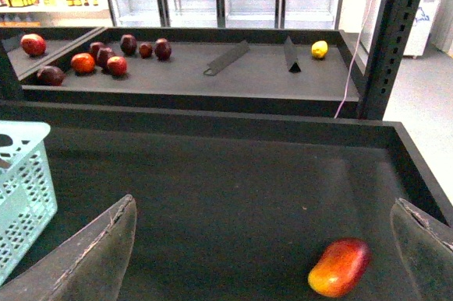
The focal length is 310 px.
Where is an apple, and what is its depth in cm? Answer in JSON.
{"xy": [32, 43], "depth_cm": 138.8}
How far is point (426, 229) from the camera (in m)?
0.083
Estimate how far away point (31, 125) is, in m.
0.526
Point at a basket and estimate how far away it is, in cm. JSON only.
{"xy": [22, 197], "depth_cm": 51.0}
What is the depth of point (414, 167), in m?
0.650
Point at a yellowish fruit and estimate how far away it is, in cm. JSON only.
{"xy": [320, 47], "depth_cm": 129.0}
